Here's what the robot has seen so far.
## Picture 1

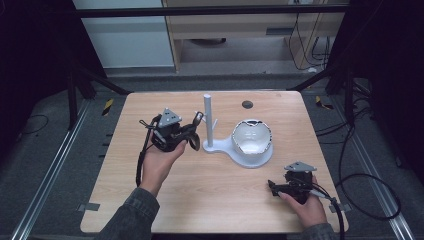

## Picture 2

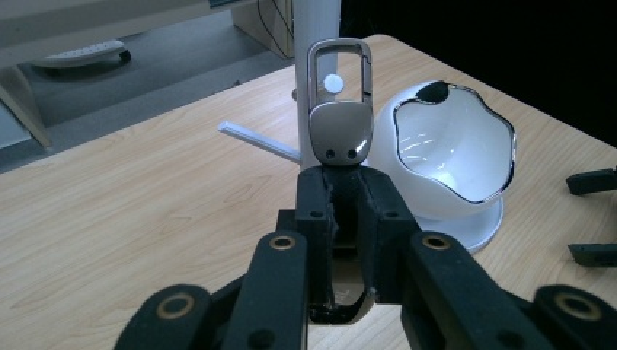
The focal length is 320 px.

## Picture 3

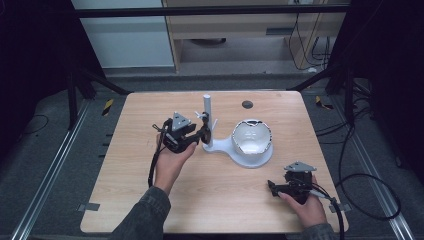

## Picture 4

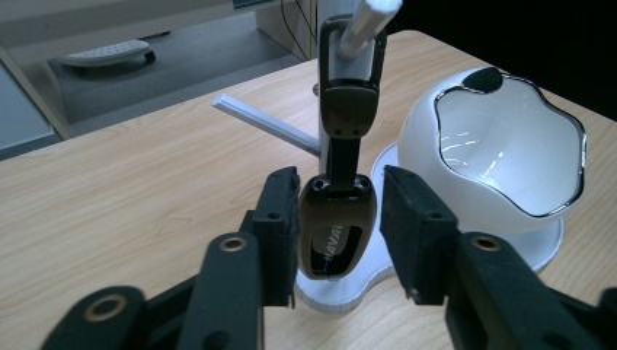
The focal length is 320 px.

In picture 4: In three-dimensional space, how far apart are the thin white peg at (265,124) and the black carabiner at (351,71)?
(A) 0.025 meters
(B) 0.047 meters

B

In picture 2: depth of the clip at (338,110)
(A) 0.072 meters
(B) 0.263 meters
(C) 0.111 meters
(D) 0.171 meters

C

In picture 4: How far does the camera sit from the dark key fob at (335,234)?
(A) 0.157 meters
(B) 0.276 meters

A

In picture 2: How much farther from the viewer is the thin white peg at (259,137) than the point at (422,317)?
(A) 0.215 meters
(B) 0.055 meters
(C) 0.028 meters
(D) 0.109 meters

D

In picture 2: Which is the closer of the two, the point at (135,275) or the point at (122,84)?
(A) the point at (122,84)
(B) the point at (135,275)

B

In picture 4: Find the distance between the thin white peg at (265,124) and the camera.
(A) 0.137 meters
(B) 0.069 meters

A

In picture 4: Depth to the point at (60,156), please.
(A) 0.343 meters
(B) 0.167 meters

A

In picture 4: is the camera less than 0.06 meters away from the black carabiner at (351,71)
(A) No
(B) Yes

A

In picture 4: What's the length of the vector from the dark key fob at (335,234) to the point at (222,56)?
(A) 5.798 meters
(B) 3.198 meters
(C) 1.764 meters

C

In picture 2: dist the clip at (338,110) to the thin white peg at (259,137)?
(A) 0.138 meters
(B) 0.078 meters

B

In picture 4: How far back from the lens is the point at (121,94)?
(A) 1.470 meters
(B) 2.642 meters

A

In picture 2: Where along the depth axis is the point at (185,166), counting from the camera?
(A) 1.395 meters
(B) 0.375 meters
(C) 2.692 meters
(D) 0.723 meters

B

